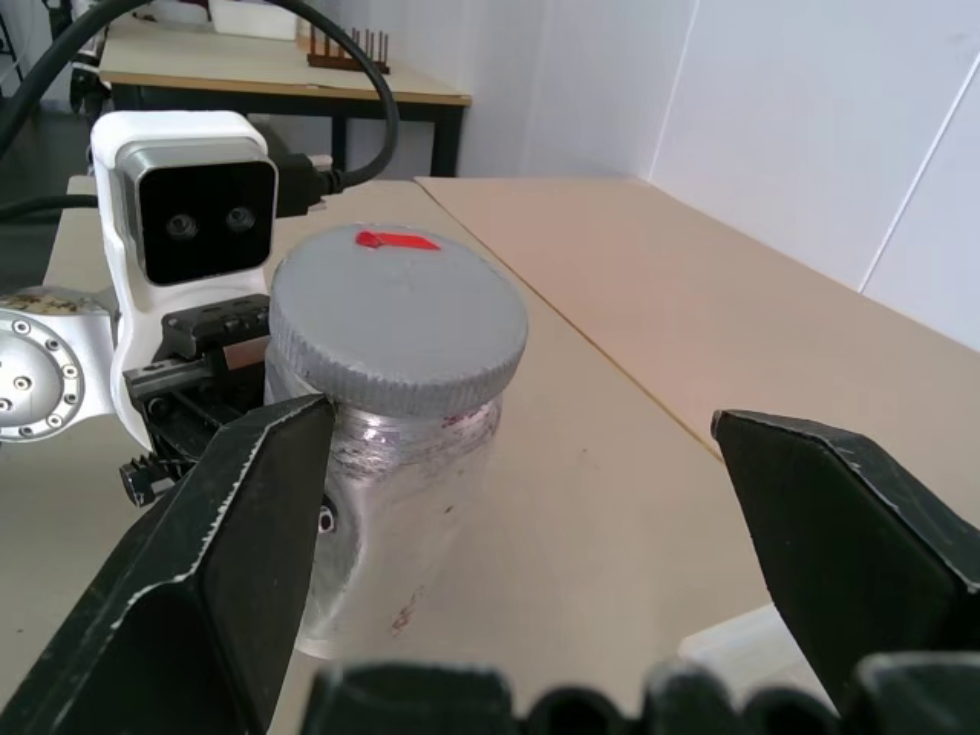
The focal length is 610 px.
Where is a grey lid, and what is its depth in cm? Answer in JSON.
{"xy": [395, 329], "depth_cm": 11.3}
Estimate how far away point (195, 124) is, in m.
0.176
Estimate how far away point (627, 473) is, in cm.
36.6
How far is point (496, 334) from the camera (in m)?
0.120
